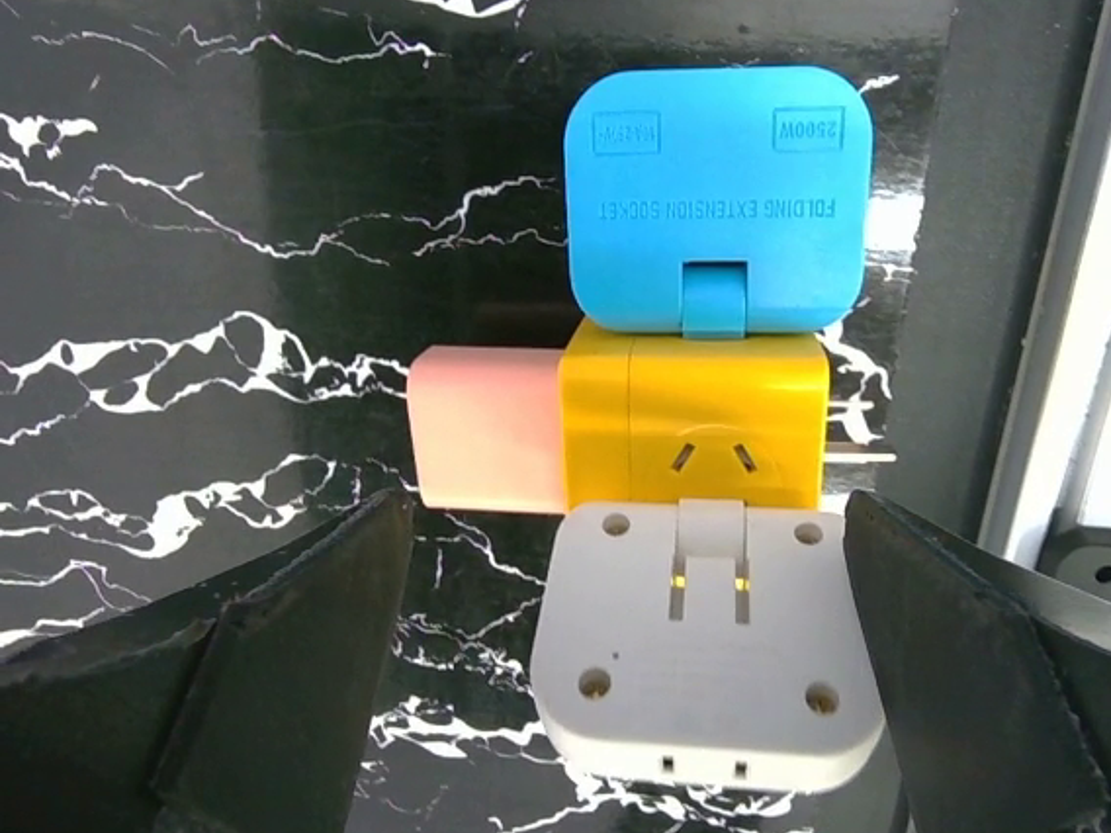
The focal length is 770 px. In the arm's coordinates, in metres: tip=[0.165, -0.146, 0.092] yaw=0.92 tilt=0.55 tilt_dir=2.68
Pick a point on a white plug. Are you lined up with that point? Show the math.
White plug: pixel (701, 657)
Spot straight below the gripper: (628, 501)
Error right in the picture ≈ 0.017 m
Error up in the picture ≈ -0.015 m
Picture right, in the arm's axes = (cos(yaw), sin(yaw)) = (cos(0.92), sin(0.92)) = (0.606, 0.796)
Picture up, in the arm's axes = (-sin(yaw), cos(yaw)) = (-0.796, 0.606)
Move = error right × picture right + error up × picture up = 0.017 × (0.606, 0.796) + (-0.015) × (-0.796, 0.606) = (0.022, 0.004) m
New position = tip + move = (0.165, -0.146) + (0.022, 0.004) = (0.187, -0.142) m
Length of the move = √(0.022² + 0.004²) = 0.022 m
Lined up (within 0.02 m)? 0.022 ≥ 0.02, so no
